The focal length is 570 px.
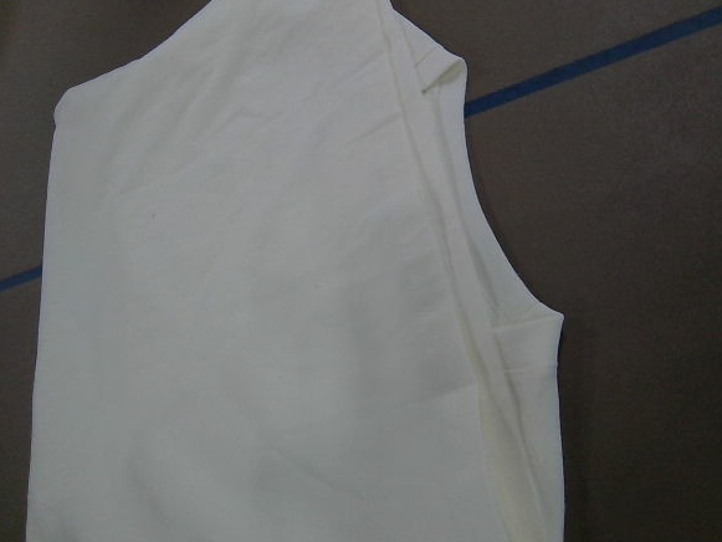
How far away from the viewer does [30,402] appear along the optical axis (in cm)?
40.8

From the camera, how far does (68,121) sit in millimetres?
512

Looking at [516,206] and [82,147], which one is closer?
[516,206]

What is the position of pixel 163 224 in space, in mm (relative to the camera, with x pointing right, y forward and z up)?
(-139, 406, 33)

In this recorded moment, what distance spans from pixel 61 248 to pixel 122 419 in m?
0.163

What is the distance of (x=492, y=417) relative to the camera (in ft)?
0.860

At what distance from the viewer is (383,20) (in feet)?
1.269

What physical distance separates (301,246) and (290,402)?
0.092 meters

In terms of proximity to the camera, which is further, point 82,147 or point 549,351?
point 82,147

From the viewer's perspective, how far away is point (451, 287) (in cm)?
29.4

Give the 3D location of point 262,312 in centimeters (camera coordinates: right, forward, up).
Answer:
(-5.8, 34.1, -2.5)

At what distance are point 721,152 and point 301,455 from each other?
0.249 meters

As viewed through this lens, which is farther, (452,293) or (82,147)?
(82,147)

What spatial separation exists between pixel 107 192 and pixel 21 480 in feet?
0.703

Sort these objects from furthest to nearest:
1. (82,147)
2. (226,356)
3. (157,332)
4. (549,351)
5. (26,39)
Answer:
(26,39)
(82,147)
(157,332)
(226,356)
(549,351)

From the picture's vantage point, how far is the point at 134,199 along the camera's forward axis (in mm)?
431

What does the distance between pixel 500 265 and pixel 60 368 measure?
1.014 ft

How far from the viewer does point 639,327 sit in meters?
0.250

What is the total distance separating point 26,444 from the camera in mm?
395

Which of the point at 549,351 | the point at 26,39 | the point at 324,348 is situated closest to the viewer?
the point at 549,351

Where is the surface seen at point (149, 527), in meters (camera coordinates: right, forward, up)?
(-0.119, 0.323, -0.145)

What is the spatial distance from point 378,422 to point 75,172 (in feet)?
1.150

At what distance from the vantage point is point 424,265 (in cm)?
30.4
